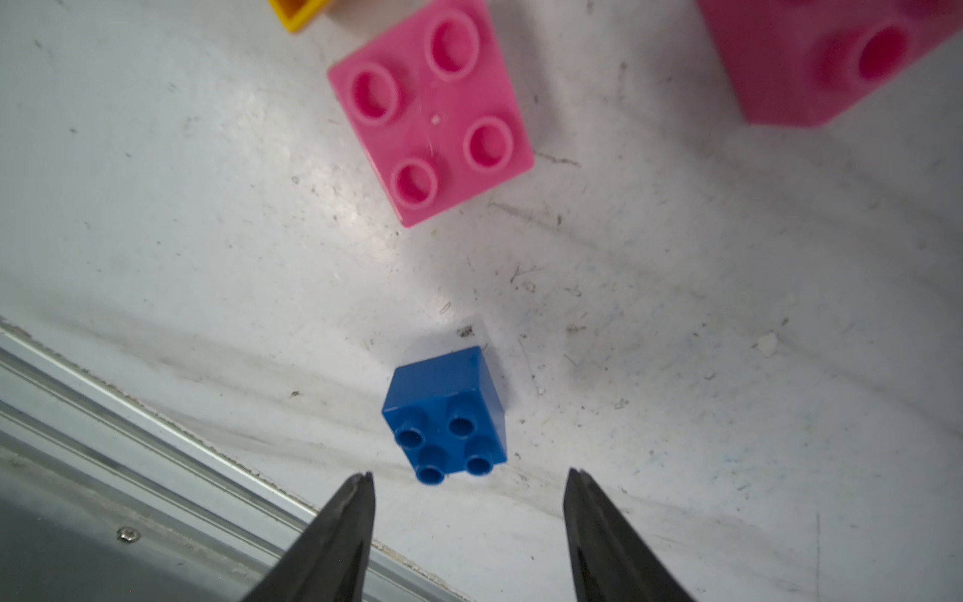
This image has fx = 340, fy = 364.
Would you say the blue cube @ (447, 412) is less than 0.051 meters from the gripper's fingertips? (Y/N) Y.
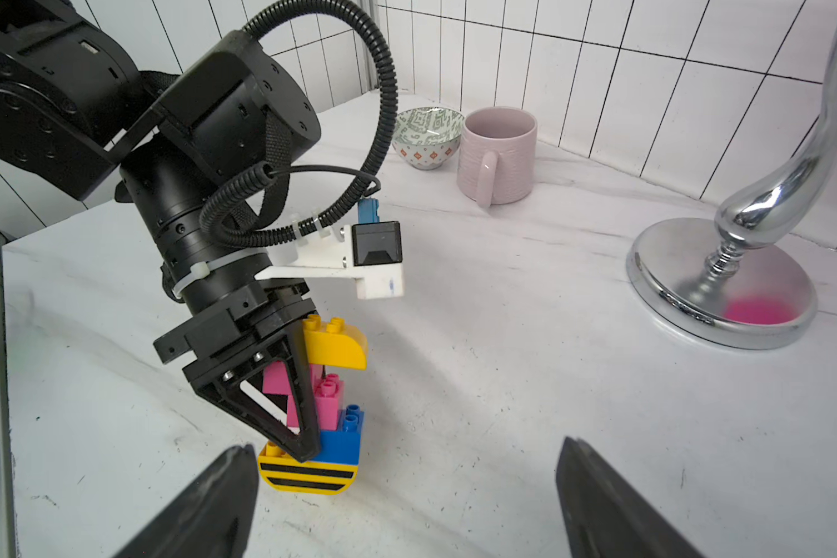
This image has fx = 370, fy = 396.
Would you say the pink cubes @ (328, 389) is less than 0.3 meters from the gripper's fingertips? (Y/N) Y.
